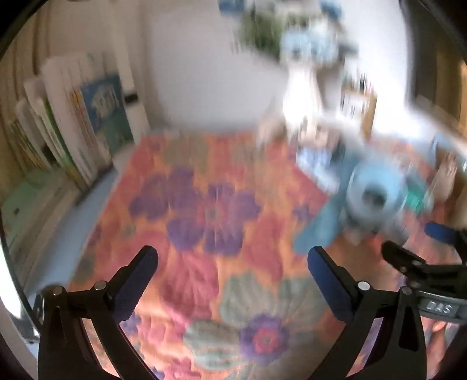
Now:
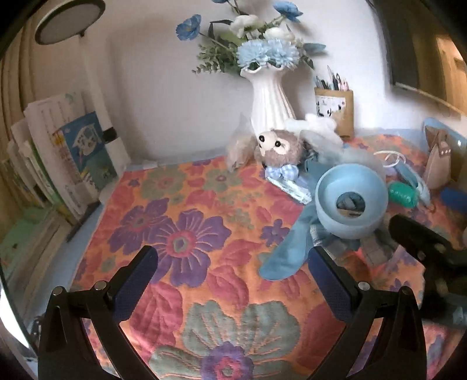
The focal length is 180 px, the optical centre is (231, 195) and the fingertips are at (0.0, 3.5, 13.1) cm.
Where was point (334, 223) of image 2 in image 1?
[359, 214]
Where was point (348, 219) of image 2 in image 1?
[369, 212]
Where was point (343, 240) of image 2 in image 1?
[364, 229]
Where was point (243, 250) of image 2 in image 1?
[276, 226]
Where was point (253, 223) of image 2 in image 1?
[283, 202]
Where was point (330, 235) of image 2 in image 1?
[352, 223]
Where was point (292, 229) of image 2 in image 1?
[320, 212]
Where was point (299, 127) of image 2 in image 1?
[328, 118]
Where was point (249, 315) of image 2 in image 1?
[284, 286]
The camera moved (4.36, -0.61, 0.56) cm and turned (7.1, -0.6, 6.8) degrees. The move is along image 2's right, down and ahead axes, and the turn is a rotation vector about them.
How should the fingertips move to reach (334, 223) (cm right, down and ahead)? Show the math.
In image 1: (359, 214)
Lens distortion: too large to triangulate
Depth by eye: about 11.8 cm
Right of the camera: about 7.8 cm
Down from the camera: about 2.1 cm
Offset = (right, down, depth) - fingertips = (7.8, 2.1, 11.8) - (0.0, 3.5, 13.1) = (7.8, -1.4, -1.3) cm
Between the fingers? no
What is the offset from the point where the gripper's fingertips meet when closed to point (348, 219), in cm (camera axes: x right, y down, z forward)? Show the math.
In image 1: (369, 212)
Lens distortion: too large to triangulate
Depth by eye: about 12.7 cm
Right of the camera: about 9.8 cm
Down from the camera: about 2.0 cm
Offset = (right, down, depth) - fingertips = (9.8, 2.0, 12.7) - (0.0, 3.5, 13.1) = (9.8, -1.5, -0.4) cm
Between the fingers? no
